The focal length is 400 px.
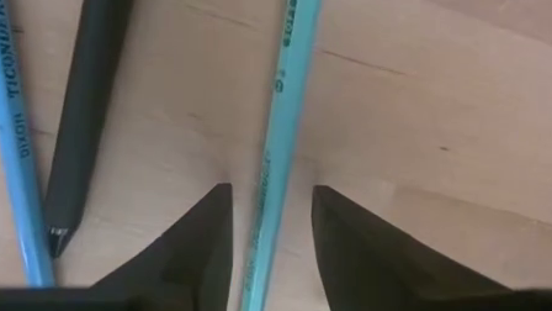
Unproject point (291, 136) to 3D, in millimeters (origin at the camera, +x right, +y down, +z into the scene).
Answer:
(4, -5, 103)

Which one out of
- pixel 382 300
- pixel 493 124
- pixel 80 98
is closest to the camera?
pixel 382 300

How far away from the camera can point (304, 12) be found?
88mm

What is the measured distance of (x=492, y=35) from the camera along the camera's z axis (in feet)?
0.326

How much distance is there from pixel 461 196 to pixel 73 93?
0.110 meters

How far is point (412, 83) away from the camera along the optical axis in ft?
0.337

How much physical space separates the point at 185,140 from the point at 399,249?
5.9 cm

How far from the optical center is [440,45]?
0.324 ft

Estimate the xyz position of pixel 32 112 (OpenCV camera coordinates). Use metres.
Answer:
(-0.061, -0.011, 0.094)

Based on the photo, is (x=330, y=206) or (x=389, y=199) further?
(x=389, y=199)

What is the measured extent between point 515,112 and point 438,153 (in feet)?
0.073

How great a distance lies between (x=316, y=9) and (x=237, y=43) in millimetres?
20

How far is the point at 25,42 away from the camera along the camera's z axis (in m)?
0.086

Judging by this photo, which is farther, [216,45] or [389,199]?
[389,199]

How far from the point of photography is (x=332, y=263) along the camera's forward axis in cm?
9.1

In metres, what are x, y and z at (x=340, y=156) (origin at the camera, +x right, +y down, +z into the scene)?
(0.017, 0.000, 0.110)

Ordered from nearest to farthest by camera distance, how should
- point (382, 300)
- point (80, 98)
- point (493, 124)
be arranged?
point (382, 300) < point (80, 98) < point (493, 124)

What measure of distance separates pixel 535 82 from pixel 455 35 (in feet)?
0.088

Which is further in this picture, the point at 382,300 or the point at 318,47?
the point at 318,47

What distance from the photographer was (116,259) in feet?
0.388

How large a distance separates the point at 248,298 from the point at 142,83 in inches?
2.93

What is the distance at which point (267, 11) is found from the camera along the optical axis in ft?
0.295

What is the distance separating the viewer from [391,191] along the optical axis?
4.64 inches
